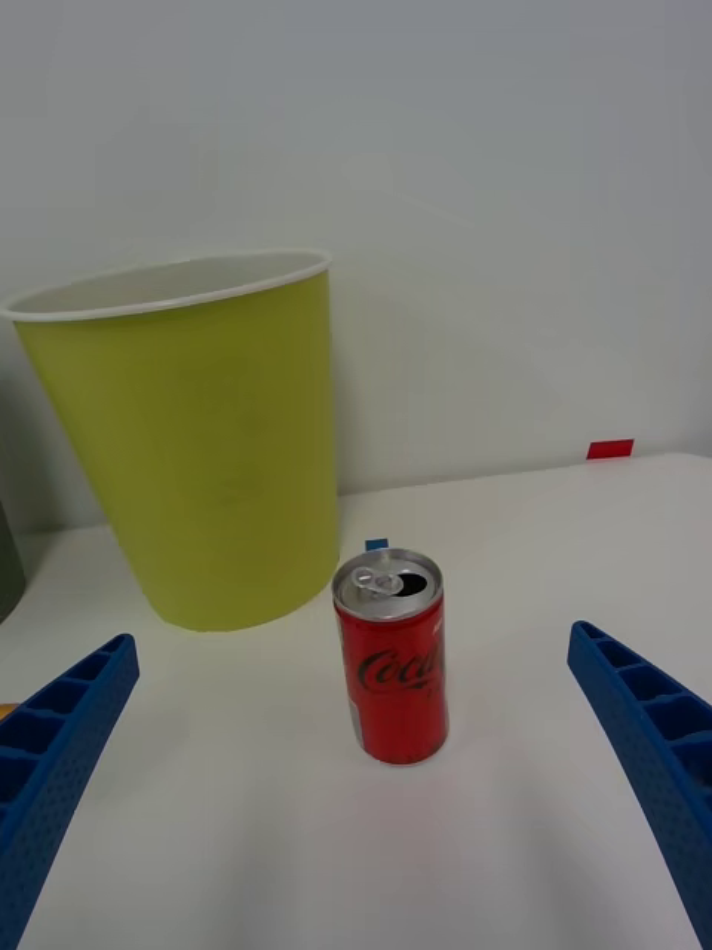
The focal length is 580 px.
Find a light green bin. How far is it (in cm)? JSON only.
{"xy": [200, 441], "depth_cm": 32.8}
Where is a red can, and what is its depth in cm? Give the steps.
Position in the image: (392, 653)
Edges: (344, 654), (444, 650)
Size in the image = sqrt((444 - 344)^2 + (654 - 650)^2) = 100 px
Physical size ≈ 4.8 cm
Distance from the camera = focal length * physical size / size in the image = 580 * 4.8 / 100 = 27.8 cm
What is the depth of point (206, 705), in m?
0.35
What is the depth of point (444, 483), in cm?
55.5
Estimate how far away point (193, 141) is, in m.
0.42
